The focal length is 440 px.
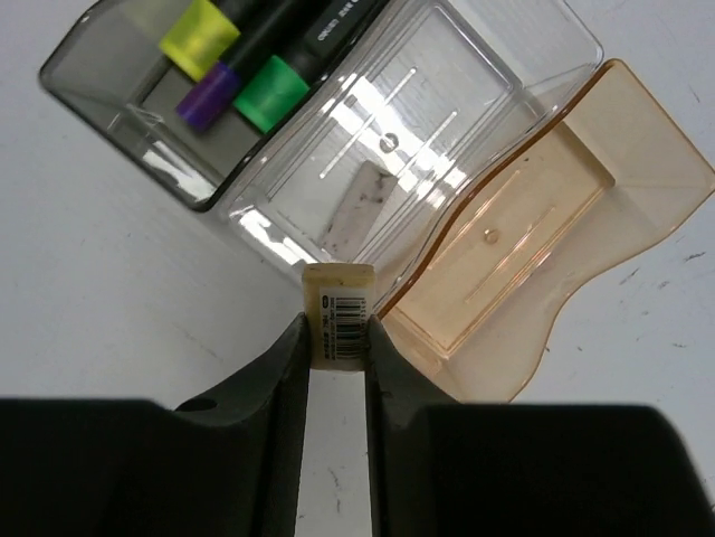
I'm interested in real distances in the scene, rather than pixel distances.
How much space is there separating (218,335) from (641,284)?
0.266 metres

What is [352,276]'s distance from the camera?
136mm

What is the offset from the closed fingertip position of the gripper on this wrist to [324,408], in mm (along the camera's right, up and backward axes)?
(-15, -68, -126)

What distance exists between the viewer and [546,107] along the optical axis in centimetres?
24.2

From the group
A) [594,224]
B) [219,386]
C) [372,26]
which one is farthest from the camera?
[594,224]

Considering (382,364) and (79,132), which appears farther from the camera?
(79,132)

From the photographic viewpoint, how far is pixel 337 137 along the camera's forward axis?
24.0 cm

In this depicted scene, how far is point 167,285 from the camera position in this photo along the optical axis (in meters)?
0.250

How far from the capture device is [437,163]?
24.8 cm

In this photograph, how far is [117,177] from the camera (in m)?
0.234

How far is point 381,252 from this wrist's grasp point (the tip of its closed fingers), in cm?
11.3

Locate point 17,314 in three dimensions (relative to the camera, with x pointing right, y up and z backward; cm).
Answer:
(-19.4, -2.3, -24.6)

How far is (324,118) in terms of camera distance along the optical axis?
0.777ft

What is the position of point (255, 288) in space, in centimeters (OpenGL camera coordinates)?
(-6.0, -0.7, -25.4)

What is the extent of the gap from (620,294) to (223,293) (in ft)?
0.807

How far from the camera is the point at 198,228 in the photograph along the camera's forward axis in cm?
24.4

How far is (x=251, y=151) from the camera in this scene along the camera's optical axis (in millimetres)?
178

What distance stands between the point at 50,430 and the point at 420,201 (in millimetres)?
233

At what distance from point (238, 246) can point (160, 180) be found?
0.077 meters

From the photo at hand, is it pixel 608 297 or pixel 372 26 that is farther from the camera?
pixel 608 297

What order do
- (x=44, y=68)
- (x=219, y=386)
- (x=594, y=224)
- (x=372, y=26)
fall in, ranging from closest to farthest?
1. (x=219, y=386)
2. (x=44, y=68)
3. (x=372, y=26)
4. (x=594, y=224)

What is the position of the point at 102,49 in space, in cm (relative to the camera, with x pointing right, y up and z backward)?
(-10.8, 9.5, -18.2)

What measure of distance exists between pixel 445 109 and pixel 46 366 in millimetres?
273

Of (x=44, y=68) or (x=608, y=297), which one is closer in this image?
(x=44, y=68)

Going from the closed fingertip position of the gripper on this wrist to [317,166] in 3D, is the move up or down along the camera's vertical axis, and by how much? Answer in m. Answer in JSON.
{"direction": "up", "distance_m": 0.077}

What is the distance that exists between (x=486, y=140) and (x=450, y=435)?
0.790 ft

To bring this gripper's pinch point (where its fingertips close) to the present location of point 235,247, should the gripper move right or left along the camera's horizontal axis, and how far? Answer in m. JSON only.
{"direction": "left", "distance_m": 0.063}
